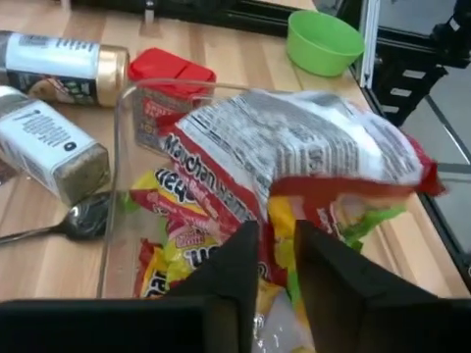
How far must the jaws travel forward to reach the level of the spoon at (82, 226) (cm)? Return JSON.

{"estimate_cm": 10.9}

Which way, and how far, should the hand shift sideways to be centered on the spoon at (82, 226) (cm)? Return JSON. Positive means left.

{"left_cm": 13.4}

